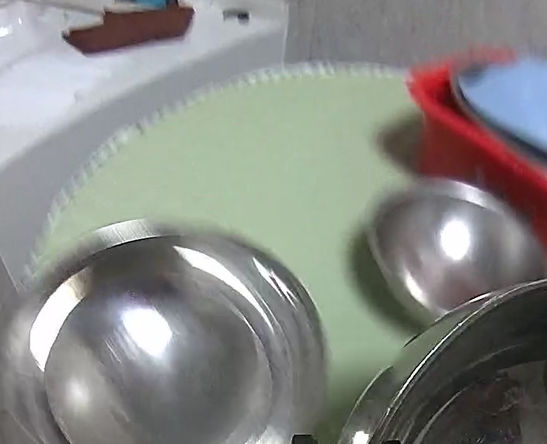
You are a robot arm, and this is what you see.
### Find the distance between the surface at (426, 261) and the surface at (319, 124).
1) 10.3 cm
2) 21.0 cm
2

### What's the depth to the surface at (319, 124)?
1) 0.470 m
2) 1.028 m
1

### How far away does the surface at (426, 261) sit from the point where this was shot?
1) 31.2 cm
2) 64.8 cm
1

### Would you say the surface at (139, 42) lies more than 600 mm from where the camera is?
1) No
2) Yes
2

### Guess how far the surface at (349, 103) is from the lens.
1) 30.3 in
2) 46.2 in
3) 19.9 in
3

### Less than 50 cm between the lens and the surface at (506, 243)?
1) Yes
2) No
1

